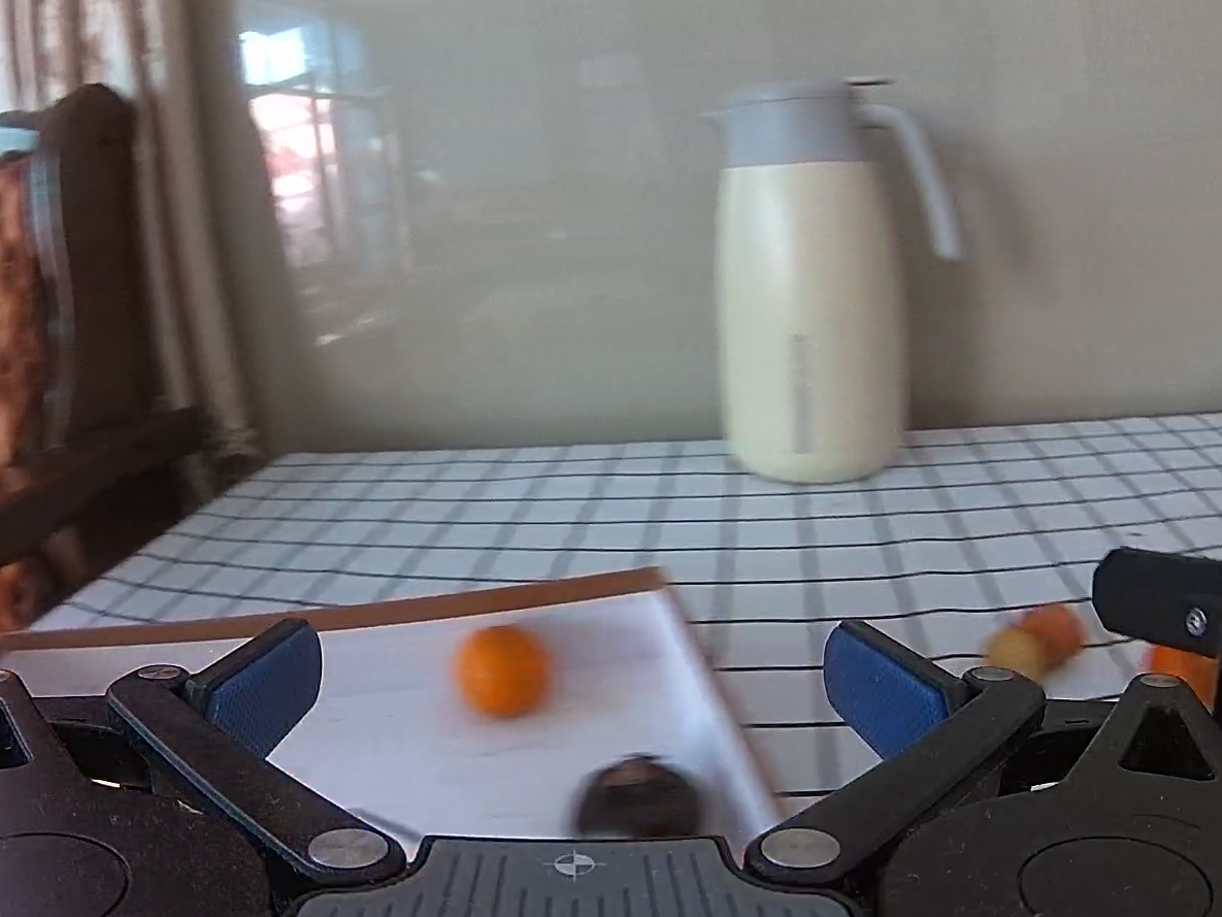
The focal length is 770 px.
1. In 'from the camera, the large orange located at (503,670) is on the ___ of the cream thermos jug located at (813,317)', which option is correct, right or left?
left
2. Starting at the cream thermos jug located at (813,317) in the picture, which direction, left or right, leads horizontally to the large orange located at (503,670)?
left
